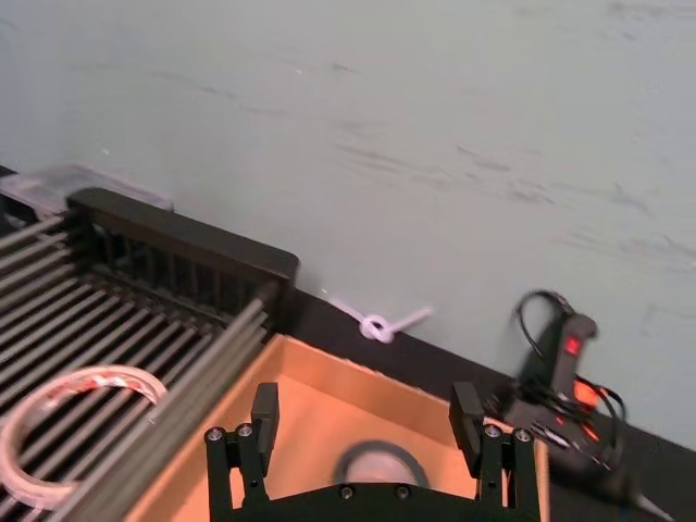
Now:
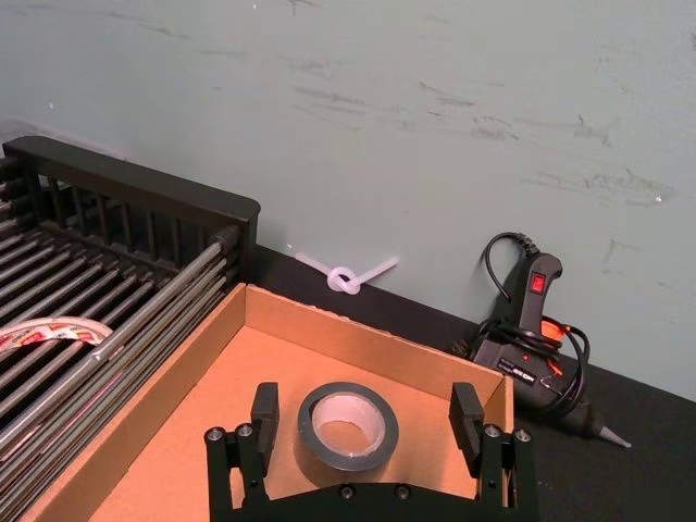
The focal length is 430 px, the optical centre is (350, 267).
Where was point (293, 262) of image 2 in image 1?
[327, 307]
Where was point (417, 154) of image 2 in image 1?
[452, 213]
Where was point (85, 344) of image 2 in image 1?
[134, 392]
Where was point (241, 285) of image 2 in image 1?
[280, 337]
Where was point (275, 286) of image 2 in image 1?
[311, 337]
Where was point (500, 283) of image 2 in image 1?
[533, 340]
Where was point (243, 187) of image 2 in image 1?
[281, 234]
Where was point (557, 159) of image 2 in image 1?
[593, 224]
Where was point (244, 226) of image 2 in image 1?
[284, 282]
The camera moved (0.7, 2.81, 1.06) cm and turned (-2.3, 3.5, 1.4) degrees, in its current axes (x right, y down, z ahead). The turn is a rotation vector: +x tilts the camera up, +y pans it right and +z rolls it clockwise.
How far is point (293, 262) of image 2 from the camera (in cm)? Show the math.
Match in image 1: (327, 307)
Lens distortion: small
With the camera's turn undone = (327, 307) rotated by (2.3, -3.5, -1.4) degrees = (301, 291)
Parallax in y = 291 − 262 = 29 px
Pixels from centre = 291 − 267 = 24 px
Depth = (focal length × move down − pixels from centre × move ahead) ÷ parallax = (430 × 2.81 − 24 × 1.06) ÷ 29 = (1208.3 − 25.44) ÷ 29 = 1182.86 ÷ 29 = 40.8 cm
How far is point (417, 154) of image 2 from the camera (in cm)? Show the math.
Match in image 1: (452, 213)
Lens distortion: small
With the camera's turn undone = (452, 213) rotated by (2.3, -3.5, -1.4) degrees = (424, 194)
Parallax in y = 194 − 154 = 40 px
Pixels from centre = 194 − 267 = -73 px
Depth = (focal length × move down − pixels from centre × move ahead) ÷ parallax = (430 × 2.81 − (-73) × 1.06) ÷ 40 = (1208.3 − (-77.38)) ÷ 40 = 1285.68 ÷ 40 = 32.1 cm
